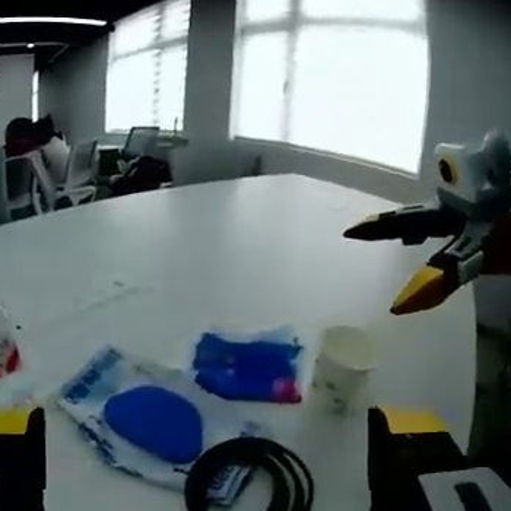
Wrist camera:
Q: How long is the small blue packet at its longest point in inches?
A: Approximately 5.1 inches.
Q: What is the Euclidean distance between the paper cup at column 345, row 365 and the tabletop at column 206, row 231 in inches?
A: Approximately 23.0 inches.
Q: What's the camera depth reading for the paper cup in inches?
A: Approximately 11.2 inches.
